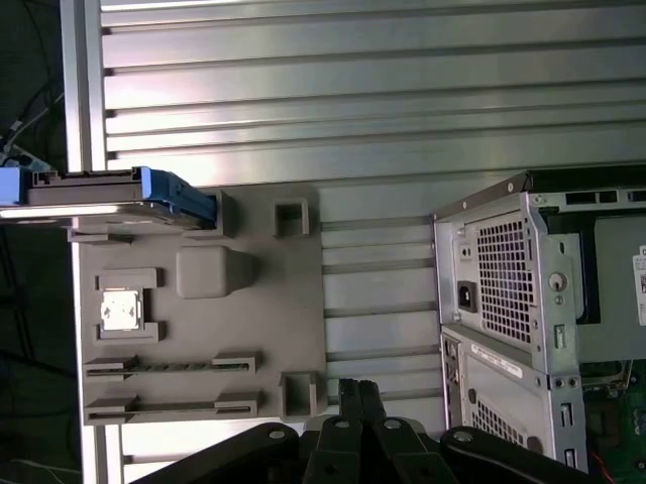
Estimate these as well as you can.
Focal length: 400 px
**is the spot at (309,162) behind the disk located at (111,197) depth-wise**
yep

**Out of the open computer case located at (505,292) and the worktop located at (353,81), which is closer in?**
The open computer case is nearer.

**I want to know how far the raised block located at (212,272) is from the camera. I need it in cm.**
Roughly 22.1 centimeters from the viewpoint.

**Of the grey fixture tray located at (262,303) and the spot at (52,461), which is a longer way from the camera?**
The spot at (52,461), by depth.

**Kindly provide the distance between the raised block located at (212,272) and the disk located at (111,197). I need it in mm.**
They're about 67 millimeters apart.

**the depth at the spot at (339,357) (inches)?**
Estimated at 14.4 inches.

